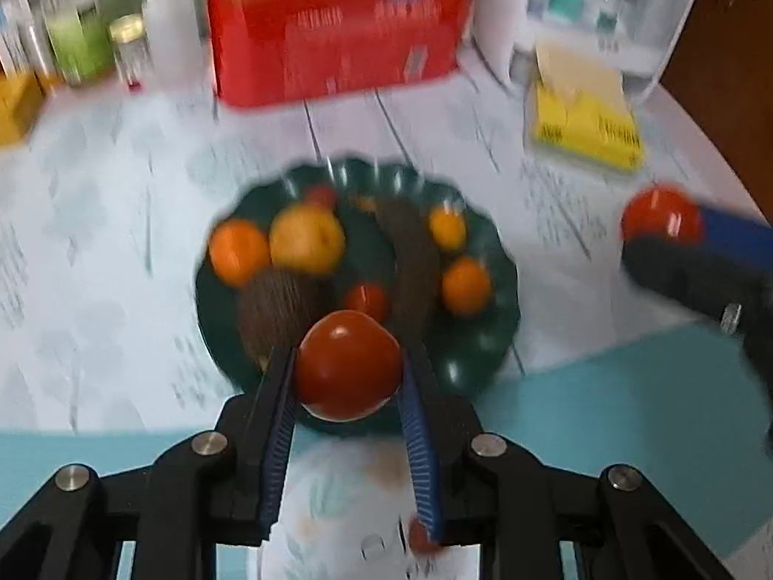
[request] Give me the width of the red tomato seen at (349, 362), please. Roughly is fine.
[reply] 3 cm
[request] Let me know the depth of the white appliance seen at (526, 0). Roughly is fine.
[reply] 41 cm
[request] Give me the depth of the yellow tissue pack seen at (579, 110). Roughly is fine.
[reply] 42 cm
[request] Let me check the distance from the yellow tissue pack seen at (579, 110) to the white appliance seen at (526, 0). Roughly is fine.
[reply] 13 cm
